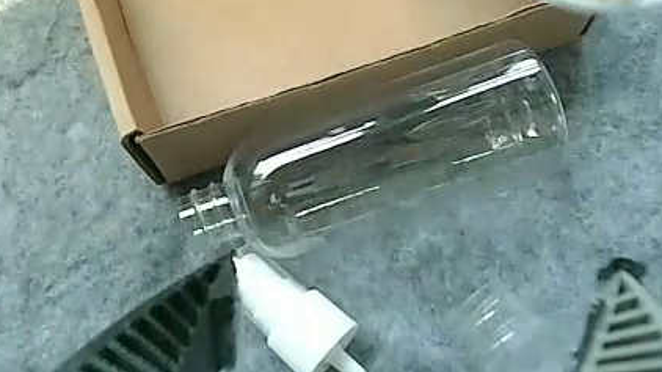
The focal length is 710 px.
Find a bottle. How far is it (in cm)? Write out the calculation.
Location: (483, 124)
Opposite edges: (184, 221), (557, 96)
Size in pixels = sqrt((557 - 184)^2 + (221 - 96)^2) = 393 px
Actual size ≈ 11.9 cm
Distance = focal length * actual size / size in pixels = 710 * 11.9 / 393 = 21.5 cm
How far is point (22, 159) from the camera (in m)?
0.25
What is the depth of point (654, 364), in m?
0.09
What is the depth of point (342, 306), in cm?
21.6
